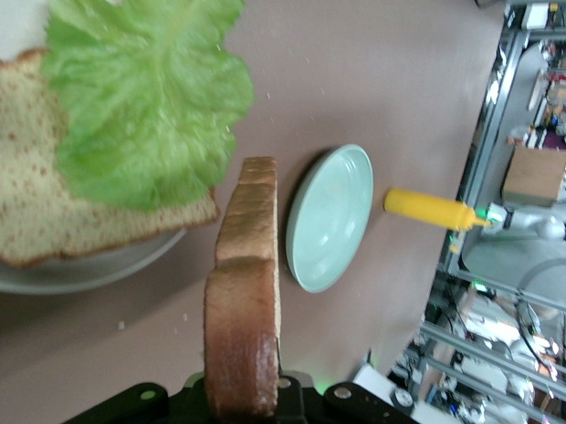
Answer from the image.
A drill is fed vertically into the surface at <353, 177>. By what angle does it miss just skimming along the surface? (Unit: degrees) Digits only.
72
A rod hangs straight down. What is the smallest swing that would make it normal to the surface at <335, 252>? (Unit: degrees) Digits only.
18
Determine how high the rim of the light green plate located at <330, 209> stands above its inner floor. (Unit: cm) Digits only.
1.9
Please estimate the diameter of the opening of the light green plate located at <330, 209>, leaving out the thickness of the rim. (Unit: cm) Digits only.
19.1
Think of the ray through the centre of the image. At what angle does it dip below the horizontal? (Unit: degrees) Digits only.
33
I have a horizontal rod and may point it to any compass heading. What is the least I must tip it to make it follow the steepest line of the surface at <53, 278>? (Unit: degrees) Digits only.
25
